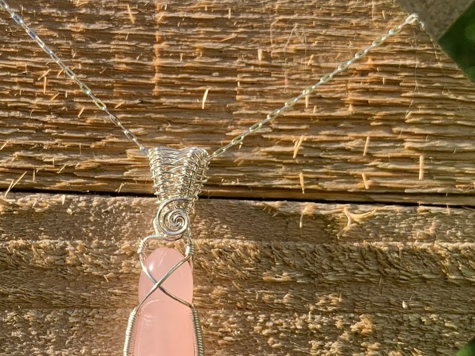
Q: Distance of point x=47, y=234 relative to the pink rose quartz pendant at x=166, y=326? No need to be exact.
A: 0.03 m
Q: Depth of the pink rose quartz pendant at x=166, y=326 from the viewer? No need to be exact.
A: 0.18 m
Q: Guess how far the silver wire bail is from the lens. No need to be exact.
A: 0.18 m
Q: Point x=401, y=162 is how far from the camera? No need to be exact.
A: 0.19 m
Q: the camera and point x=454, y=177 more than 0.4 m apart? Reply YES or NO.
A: NO
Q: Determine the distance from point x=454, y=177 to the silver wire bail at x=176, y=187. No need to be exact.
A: 0.05 m
